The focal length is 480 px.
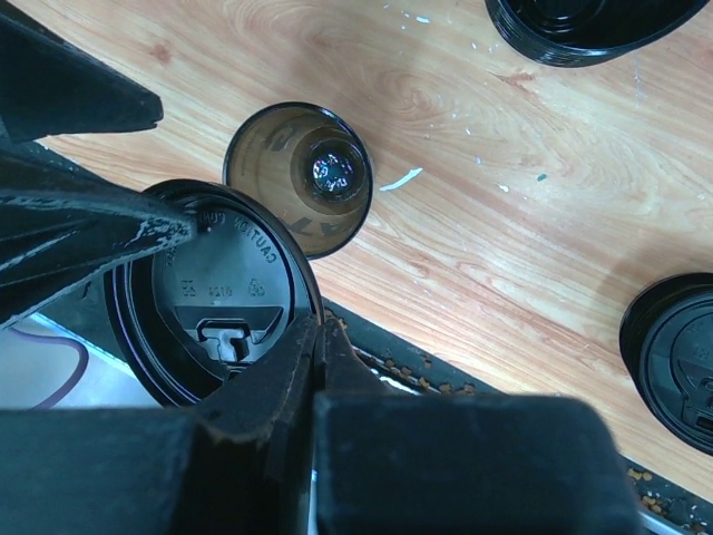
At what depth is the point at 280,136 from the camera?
29.1 centimetres

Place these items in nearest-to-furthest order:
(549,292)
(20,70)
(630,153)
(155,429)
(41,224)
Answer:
(155,429)
(41,224)
(20,70)
(630,153)
(549,292)

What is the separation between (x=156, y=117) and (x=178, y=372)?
0.103 m

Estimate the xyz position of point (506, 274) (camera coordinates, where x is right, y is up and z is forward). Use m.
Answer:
(0.109, -0.005, 0.352)

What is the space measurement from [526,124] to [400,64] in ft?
0.309

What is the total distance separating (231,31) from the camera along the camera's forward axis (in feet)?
1.130

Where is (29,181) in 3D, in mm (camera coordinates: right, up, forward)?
(-81, 21, 115)

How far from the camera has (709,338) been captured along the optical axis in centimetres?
27.5

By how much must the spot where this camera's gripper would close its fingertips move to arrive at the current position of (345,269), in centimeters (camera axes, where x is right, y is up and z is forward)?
(0.4, 1.6, 22.7)

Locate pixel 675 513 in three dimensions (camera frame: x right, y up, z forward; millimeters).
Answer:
(257, -198, 393)

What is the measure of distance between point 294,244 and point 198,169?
0.257m

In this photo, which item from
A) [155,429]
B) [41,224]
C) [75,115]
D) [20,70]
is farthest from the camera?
[75,115]

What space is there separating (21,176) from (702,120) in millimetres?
359

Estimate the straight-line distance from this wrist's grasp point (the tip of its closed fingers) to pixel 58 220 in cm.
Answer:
8.1

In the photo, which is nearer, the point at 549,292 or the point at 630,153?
the point at 630,153

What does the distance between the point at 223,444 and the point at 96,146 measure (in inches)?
16.64

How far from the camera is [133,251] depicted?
156 mm

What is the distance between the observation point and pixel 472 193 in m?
0.342

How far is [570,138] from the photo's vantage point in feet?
1.050

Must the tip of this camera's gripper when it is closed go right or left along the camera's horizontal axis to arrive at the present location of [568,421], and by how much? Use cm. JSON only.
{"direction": "right", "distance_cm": 2.7}

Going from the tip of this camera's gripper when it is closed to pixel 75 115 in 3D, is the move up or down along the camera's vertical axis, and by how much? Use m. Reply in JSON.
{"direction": "up", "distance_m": 0.074}

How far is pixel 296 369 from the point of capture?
0.318 feet

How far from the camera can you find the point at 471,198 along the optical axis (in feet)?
1.125

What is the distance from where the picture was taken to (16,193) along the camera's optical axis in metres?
0.110

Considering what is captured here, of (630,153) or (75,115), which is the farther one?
(630,153)

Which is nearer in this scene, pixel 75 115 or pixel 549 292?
pixel 75 115

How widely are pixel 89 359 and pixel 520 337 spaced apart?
15.46 inches
